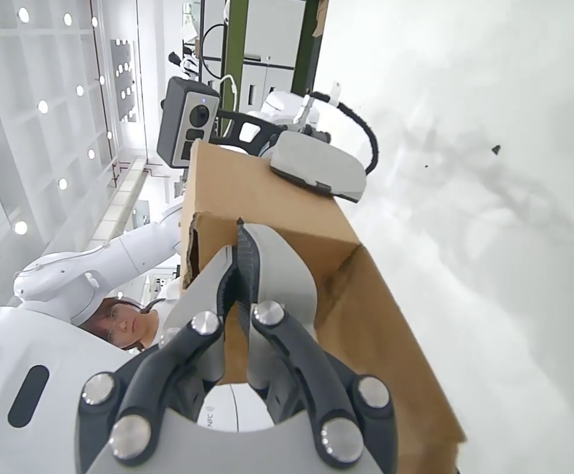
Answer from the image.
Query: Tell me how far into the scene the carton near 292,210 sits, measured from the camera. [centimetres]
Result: around 14.3 cm
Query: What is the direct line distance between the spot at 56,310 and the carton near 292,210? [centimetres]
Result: around 50.2 cm
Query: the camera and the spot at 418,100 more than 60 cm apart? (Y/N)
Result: N
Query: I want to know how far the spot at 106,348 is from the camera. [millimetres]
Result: around 371 mm
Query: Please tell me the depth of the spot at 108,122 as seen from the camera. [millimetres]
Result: around 5750 mm
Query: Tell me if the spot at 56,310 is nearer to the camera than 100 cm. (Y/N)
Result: Y
